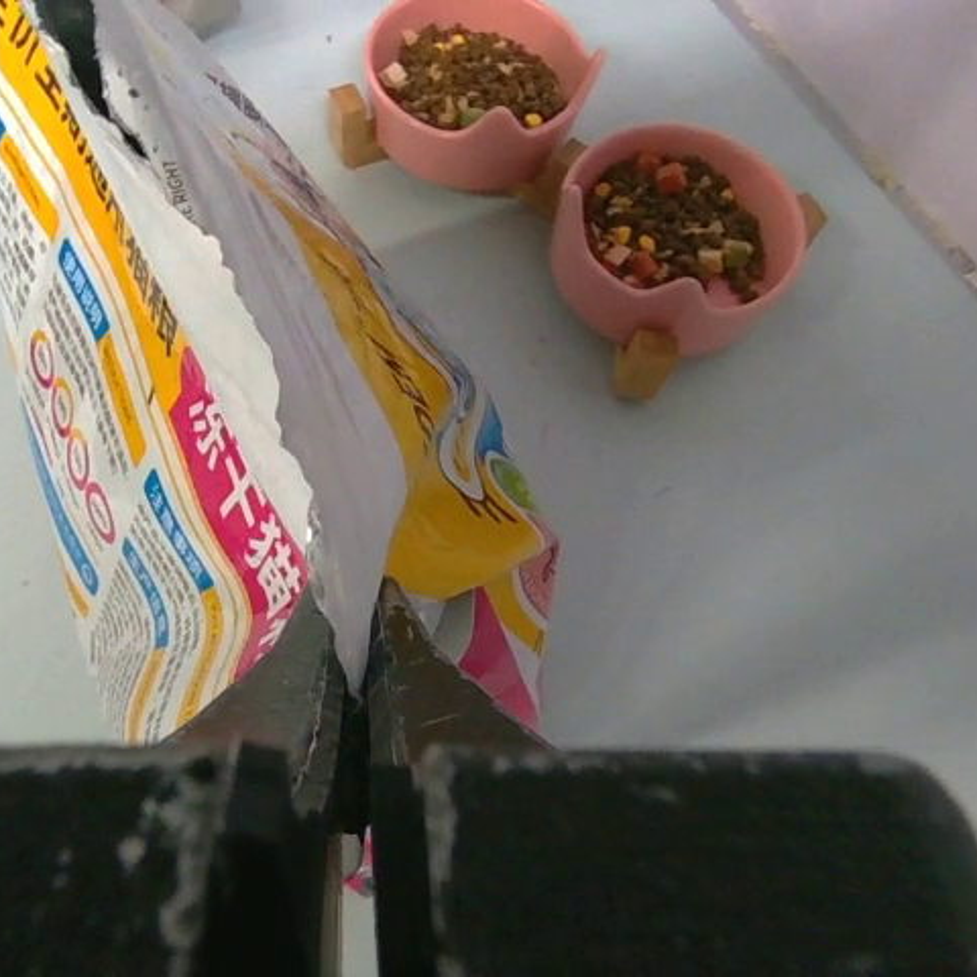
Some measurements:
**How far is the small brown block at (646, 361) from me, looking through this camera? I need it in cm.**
Roughly 43.5 centimeters.

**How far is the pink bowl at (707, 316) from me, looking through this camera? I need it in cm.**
Roughly 42.5 centimeters.

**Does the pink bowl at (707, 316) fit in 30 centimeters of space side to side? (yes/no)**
Yes

